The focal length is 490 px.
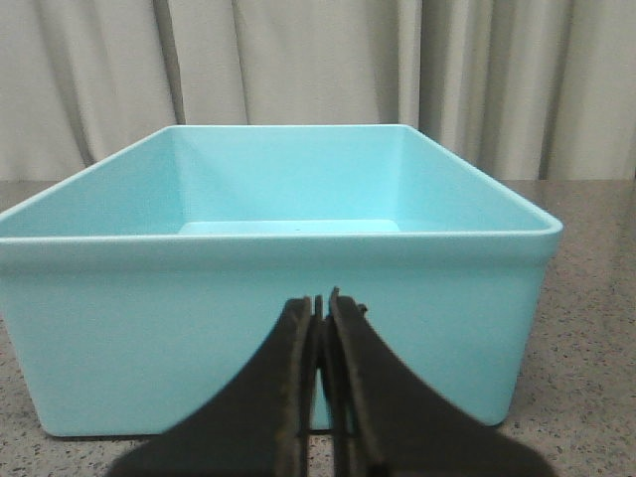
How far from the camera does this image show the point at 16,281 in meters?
0.192

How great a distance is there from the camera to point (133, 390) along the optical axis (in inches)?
8.46

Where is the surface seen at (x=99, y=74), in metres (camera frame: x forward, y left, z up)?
(0.642, 0.286, 0.186)

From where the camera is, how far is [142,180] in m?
0.390

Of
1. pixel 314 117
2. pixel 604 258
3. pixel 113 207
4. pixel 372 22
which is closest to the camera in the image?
pixel 113 207

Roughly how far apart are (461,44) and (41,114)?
56.3cm

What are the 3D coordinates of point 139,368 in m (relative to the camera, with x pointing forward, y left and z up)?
(0.210, 0.077, -0.065)

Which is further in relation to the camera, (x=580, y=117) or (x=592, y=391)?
(x=580, y=117)

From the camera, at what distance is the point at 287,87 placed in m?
0.663

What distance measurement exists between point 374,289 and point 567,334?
18.1cm

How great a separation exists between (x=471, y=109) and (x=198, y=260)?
0.585 m

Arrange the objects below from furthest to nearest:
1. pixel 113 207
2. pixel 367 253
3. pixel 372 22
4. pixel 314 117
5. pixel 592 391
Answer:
pixel 314 117 → pixel 372 22 → pixel 113 207 → pixel 592 391 → pixel 367 253

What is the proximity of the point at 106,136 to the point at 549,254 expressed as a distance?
0.621m

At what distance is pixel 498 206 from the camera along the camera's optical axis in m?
0.252

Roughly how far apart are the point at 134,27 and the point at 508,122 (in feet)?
1.672

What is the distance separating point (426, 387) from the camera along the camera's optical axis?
0.077 m

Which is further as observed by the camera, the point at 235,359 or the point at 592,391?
the point at 592,391

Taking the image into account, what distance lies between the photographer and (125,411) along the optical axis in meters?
0.219

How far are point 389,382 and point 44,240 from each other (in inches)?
6.20

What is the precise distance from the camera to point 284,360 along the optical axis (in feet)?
0.284

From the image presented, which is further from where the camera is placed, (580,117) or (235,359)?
(580,117)

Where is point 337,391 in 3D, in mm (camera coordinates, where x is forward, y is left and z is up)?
(99, -4, -35)

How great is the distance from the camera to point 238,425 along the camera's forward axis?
65 millimetres
